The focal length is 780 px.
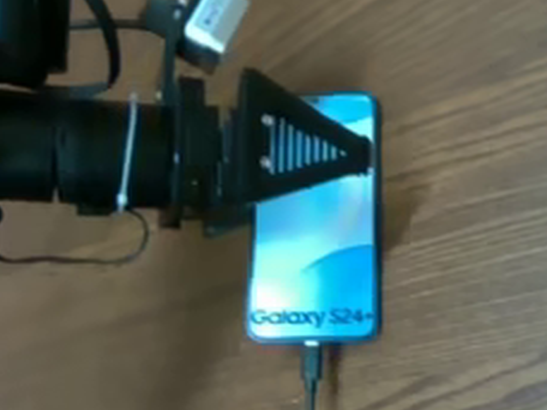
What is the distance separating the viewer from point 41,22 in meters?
0.406

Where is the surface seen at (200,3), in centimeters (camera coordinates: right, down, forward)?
(-3.7, -10.8, 43.5)

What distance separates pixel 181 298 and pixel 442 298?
0.212 metres

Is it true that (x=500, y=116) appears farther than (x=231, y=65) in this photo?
No

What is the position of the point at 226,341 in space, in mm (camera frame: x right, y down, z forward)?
(-29, 92, 530)

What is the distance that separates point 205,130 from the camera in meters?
0.400

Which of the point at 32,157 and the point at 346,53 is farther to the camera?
the point at 346,53

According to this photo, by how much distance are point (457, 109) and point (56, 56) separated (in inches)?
8.71

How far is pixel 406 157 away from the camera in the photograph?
0.474m

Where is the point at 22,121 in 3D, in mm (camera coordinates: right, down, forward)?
(-118, -40, 404)

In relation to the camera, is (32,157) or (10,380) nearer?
(32,157)

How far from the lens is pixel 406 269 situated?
45.2cm

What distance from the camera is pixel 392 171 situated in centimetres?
47.8

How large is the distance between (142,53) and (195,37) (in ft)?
0.859

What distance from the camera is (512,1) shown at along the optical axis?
45.4cm

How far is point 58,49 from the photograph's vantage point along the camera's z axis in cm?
41.5

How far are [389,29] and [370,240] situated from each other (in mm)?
148

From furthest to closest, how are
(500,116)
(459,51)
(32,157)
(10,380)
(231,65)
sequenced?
(10,380), (231,65), (459,51), (500,116), (32,157)

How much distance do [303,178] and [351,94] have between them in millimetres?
112

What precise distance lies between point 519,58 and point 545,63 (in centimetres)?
1.8

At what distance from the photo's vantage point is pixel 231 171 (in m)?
0.385

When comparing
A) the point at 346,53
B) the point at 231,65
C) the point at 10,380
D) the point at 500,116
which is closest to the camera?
the point at 500,116

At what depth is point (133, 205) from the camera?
0.423m
